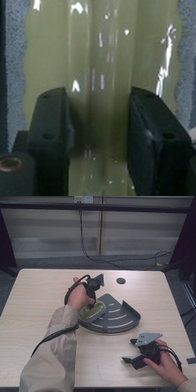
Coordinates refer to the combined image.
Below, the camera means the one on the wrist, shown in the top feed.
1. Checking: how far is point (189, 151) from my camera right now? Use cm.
Somewhere near 7.9 cm.
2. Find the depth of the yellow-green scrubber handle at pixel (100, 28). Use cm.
Maybe 9.5 cm.
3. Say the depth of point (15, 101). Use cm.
Around 14.8 cm.
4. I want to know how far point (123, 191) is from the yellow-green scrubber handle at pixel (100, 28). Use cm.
~5.4 cm
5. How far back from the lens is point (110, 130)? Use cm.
It's about 10.0 cm away.
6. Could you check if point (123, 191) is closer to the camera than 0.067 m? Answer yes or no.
No
